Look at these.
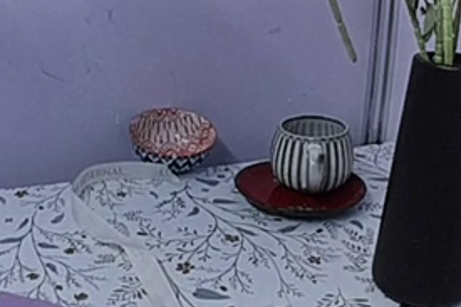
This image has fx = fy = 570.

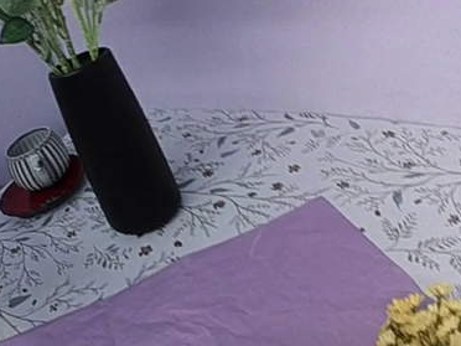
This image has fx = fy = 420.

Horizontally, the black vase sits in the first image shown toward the right.
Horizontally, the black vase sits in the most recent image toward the left.
